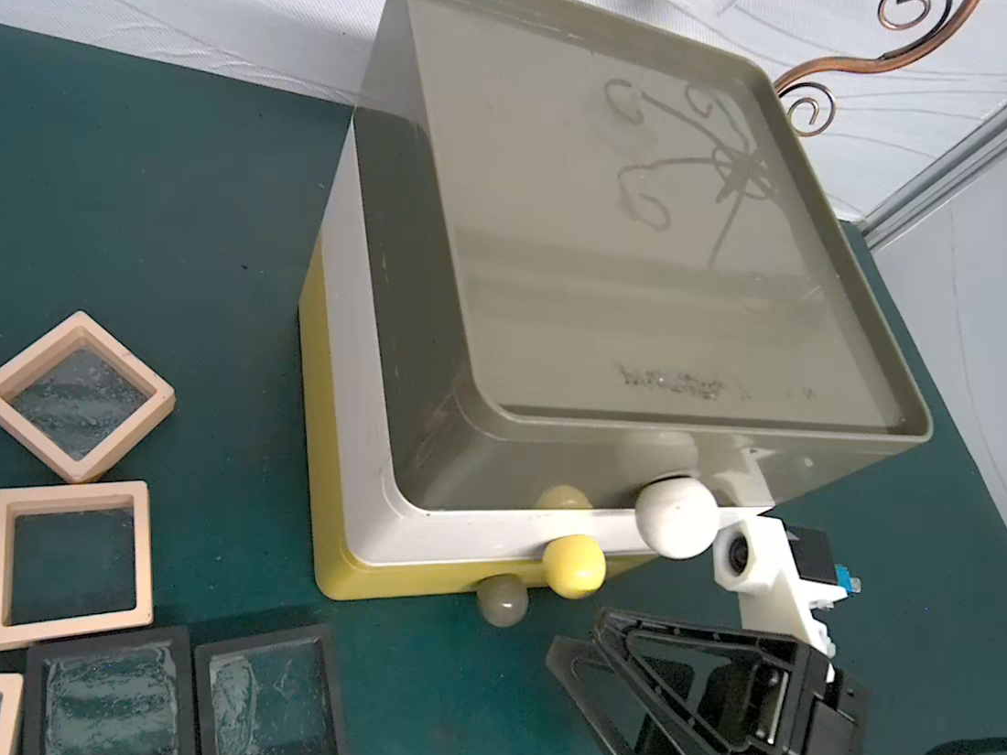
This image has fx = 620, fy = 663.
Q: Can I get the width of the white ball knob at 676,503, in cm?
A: 2.9 centimeters
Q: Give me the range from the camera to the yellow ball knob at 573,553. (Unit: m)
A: 0.284 meters
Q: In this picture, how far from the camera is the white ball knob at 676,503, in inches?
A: 8.9 inches
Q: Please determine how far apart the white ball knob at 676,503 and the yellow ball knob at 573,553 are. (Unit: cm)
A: 6.8 centimeters
